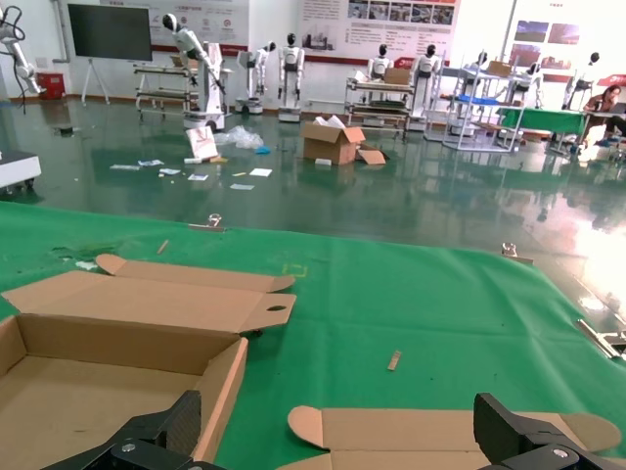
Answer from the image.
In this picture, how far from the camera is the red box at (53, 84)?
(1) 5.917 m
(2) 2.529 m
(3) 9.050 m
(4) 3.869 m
1
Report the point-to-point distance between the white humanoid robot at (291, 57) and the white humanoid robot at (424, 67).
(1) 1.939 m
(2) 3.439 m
1
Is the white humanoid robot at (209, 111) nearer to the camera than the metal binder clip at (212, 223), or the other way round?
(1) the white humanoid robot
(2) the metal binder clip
2
